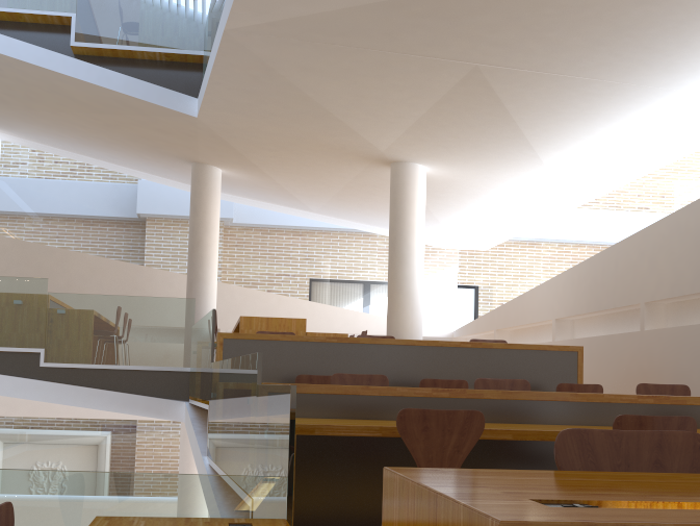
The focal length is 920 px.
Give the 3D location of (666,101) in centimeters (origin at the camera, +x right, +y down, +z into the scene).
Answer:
(266, -135, 798)

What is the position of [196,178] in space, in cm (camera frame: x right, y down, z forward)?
(-217, -119, 1301)

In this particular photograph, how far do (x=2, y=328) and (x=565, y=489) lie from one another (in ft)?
30.2

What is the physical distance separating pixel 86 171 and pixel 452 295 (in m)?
6.34

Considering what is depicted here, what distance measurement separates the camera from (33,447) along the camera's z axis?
14.1 metres

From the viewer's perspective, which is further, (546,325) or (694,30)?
(546,325)

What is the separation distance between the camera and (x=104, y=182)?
14839 mm

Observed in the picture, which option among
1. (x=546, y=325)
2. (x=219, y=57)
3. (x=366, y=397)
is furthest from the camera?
(x=546, y=325)

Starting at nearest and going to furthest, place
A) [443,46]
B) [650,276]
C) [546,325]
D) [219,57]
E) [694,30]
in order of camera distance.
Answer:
[694,30], [443,46], [219,57], [650,276], [546,325]

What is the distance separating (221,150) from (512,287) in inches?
172

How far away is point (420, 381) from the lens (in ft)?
23.5

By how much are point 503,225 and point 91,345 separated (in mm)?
6190

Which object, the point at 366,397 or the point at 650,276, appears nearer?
the point at 366,397

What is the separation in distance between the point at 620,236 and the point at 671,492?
8.28 m

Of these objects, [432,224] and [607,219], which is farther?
[432,224]

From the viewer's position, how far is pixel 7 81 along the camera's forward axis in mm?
11284

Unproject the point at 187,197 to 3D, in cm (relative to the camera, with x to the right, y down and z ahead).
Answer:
(-265, -107, 1502)

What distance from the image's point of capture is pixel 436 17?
6.72 m

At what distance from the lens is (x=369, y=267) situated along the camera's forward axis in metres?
15.3

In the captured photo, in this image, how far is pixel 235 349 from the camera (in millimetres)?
7653

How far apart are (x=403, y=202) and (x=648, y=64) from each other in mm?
4162

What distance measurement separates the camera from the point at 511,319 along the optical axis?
12.4 meters

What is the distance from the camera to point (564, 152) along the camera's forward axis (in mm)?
9741
